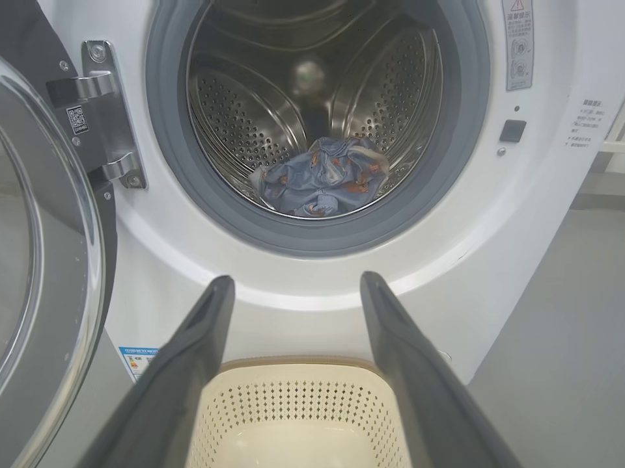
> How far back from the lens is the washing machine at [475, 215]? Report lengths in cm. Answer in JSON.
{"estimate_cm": 37.0}
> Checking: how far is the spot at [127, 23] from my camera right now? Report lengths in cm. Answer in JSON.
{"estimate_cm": 24.6}
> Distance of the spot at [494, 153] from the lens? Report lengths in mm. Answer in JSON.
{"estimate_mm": 330}
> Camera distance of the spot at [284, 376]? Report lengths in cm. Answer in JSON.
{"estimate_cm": 46.1}
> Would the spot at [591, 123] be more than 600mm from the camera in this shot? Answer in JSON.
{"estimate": false}
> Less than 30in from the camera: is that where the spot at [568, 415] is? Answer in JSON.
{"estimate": true}
